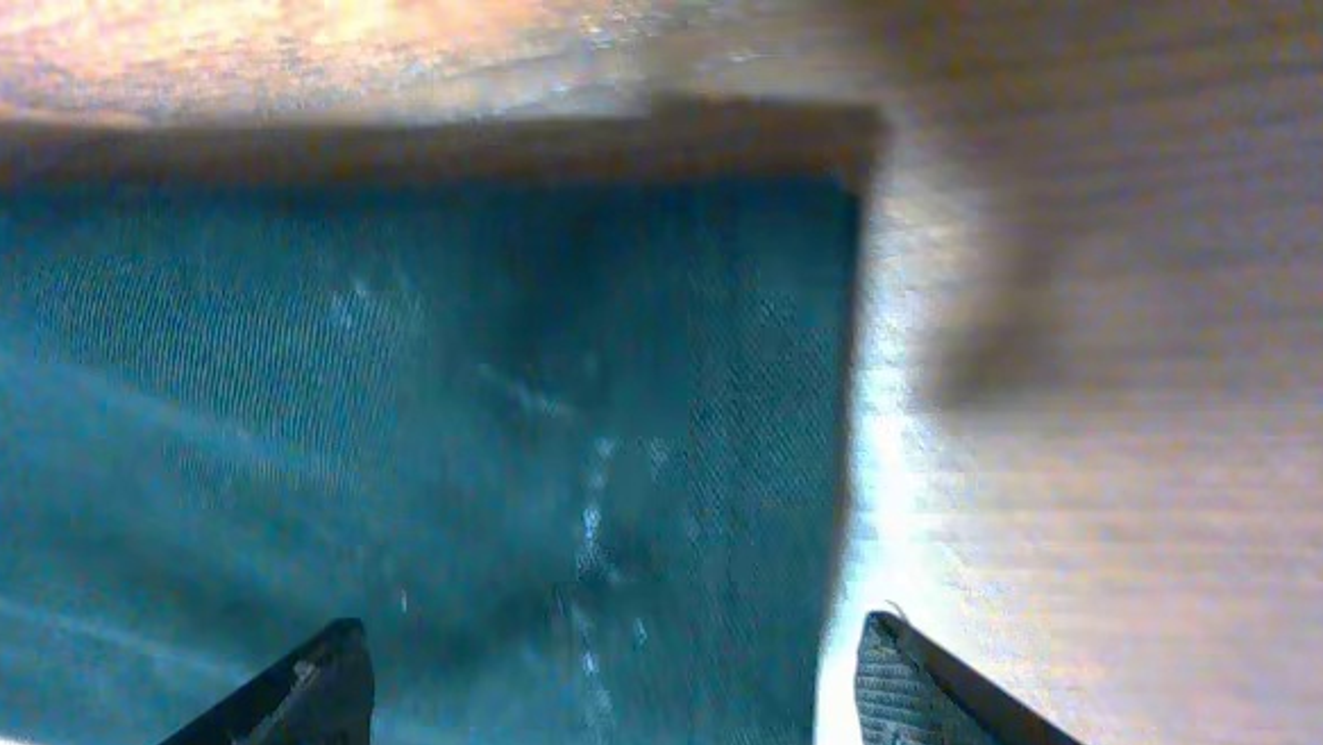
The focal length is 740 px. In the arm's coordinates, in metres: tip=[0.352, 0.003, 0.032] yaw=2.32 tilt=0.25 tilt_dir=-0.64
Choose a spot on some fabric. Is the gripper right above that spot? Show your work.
Fabric: at (441, 412)
Where the gripper would land: (666, 496)
Error right in the picture ≈ -0.042 m
Error up in the picture ≈ 0.012 m
Picture right, in the arm's axes = (cos(yaw), sin(yaw)) = (cos(2.32), sin(2.32)) = (-0.681, 0.732)
Picture up, in the arm's axes = (-sin(yaw), cos(yaw)) = (-0.732, -0.681)
Move = error right × picture right + error up × picture up = -0.042 × (-0.681, 0.732) + 0.012 × (-0.732, -0.681) = (0.020, -0.039) m
Target = tip + move = (0.352, 0.003) + (0.020, -0.039) = (0.372, -0.036) m
Distance to move = √(0.020² + (-0.039)²) = 0.044 m
Lined up (within 0.02 m)? 0.044 ≥ 0.02, so no
